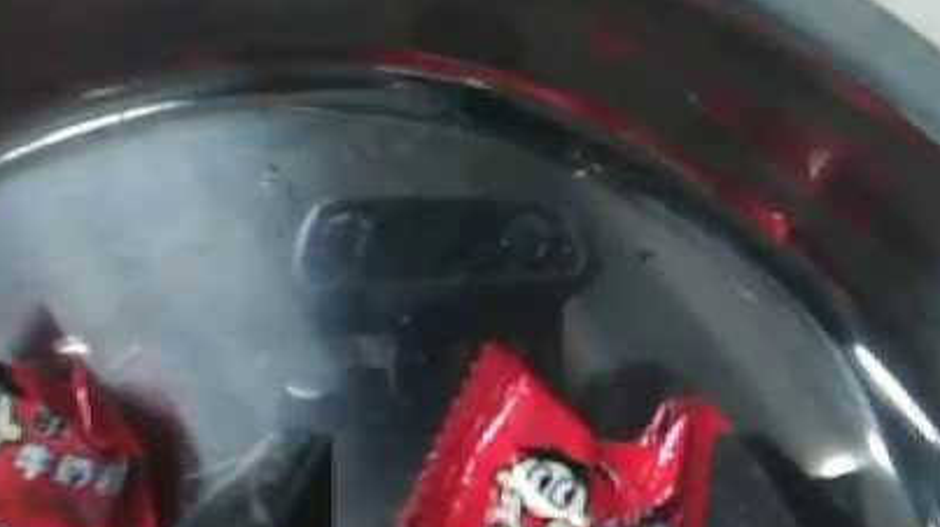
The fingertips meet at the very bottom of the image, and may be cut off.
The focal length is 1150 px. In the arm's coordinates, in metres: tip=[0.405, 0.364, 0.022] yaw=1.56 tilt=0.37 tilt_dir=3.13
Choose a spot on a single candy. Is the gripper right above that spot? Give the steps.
Single candy: pixel (544, 502)
Spot straight below the gripper: (522, 468)
Gap right in the image: about 0.002 m
Gap up in the image: about -0.004 m
Image right, in the arm's axes = (cos(yaw), sin(yaw)) = (cos(1.56), sin(1.56)) = (0.011, 1.000)
Image up, in the arm's axes = (-sin(yaw), cos(yaw)) = (-1.000, 0.011)
Move = gap right * image right + gap up * image up = 0.002 * (0.011, 1.000) + (-0.004) * (-1.000, 0.011) = (0.004, 0.002) m
Target = tip + move = (0.405, 0.364) + (0.004, 0.002) = (0.409, 0.366) m
Length of the move = sqrt(0.004^2 + 0.002^2) = 0.004 m
Lined up (within 0.02 m)? 0.004 < 0.02, so yes
